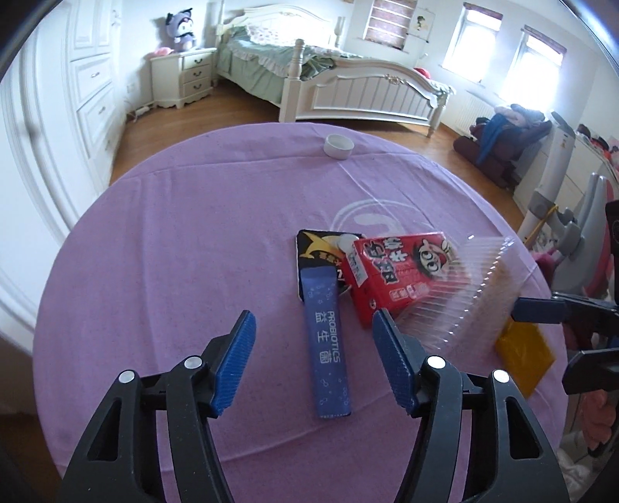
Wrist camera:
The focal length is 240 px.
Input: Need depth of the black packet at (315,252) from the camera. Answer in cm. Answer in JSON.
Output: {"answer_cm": 17.7}
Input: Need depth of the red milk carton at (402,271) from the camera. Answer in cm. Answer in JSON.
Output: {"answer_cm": 14.4}
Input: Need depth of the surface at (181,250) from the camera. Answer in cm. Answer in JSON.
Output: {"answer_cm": 15.7}
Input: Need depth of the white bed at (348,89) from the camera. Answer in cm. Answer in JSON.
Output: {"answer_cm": 137.6}
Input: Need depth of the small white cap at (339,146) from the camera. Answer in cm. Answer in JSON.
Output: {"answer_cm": 27.2}
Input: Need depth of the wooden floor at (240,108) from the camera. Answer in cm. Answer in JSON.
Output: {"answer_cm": 179.5}
